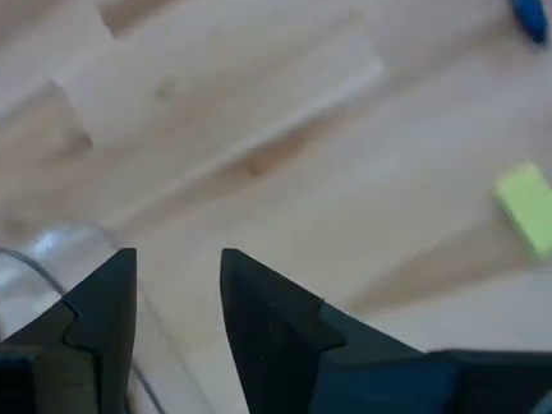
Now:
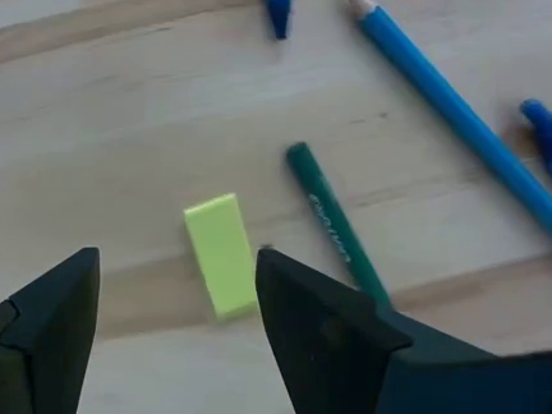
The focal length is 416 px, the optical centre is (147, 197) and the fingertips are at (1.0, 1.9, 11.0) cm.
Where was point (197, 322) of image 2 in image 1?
[516, 264]
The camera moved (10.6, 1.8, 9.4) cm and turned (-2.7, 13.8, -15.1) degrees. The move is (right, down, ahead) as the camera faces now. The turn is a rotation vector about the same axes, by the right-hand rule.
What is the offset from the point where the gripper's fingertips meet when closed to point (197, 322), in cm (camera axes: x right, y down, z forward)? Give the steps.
In image 1: (516, 264)
Lens distortion: small
With the camera's turn undone = (516, 264) rotated by (2.7, -13.8, 15.1) degrees = (343, 303)
Parallax in x = 343 − 197 = 146 px
Pixels from centre = 343 − 147 = 196 px
Depth = (focal length × move right − pixels from centre × move ahead) / parallax = (416 × 10.6 − 196 × 9.4) / 146 = (4409.6 − 1842.4) / 146 = 2567.2 / 146 = 17.6 cm
Right of the camera = (x − centre x) × depth / focal length = (197 − 147) × 17.6 / 416 = 2.1 cm
Down from the camera = (y − centre y) × depth / focal length = (322 − 197) × 17.6 / 416 = 5.3 cm
From the fingertips = (right, down, depth) − fingertips = (2.1, 5.3, 17.6) − (1.0, 1.9, 11.0) = (1.1, 3.4, 6.6) cm
Between the fingers? no
